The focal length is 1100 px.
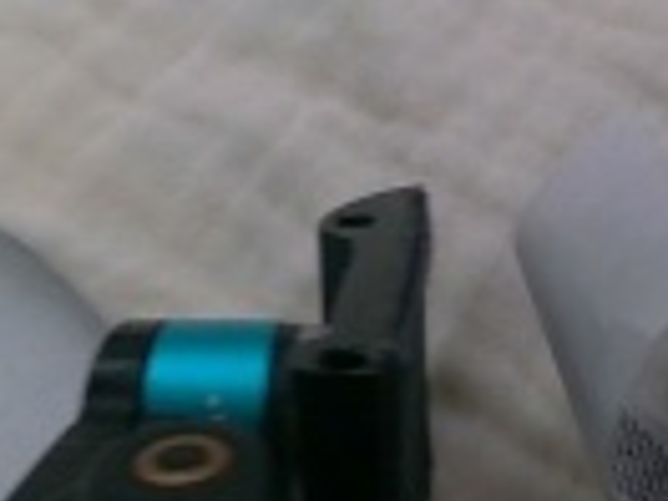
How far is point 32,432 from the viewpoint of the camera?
112mm

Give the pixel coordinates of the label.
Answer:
[630,356]

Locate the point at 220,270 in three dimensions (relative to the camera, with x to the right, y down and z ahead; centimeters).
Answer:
(-1.1, 0.2, 11.8)

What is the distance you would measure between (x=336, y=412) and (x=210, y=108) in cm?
6.4

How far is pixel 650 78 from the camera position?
12.4cm

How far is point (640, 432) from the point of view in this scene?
0.084 m

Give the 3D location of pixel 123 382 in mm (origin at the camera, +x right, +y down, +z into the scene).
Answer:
(-15, 9, 80)

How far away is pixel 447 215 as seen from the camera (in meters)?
0.115

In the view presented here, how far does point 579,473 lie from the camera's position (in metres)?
0.089

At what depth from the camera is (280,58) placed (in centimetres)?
13.0

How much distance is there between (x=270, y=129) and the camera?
125 mm

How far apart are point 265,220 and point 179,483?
0.176ft

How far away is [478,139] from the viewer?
12.2 centimetres

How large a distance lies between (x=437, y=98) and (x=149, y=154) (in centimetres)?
3.3
